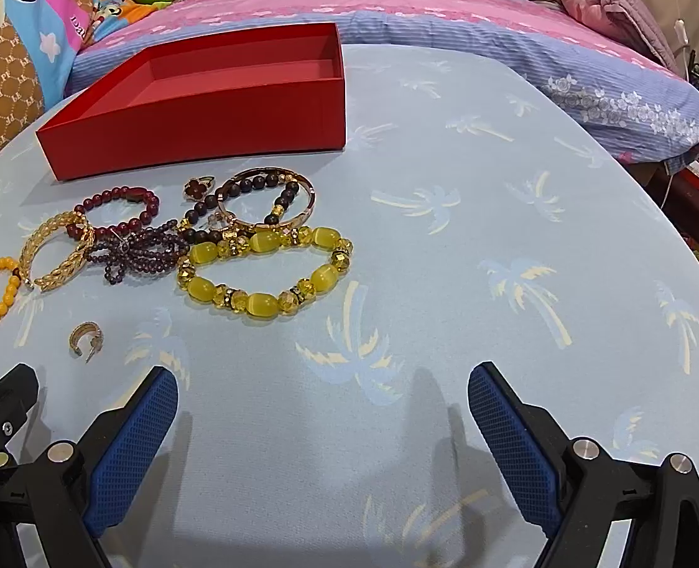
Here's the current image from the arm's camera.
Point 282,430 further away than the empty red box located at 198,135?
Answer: no
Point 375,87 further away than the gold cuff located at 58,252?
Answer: yes
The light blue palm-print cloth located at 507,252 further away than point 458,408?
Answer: yes
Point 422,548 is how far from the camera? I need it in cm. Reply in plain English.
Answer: The range from the camera to point 422,548 is 10.1 centimetres.
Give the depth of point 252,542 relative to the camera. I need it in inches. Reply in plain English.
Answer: The z-distance from the camera to point 252,542 is 4.0 inches.
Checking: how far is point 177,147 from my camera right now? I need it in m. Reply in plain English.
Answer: From the viewpoint of this photo, point 177,147 is 0.235 metres away.
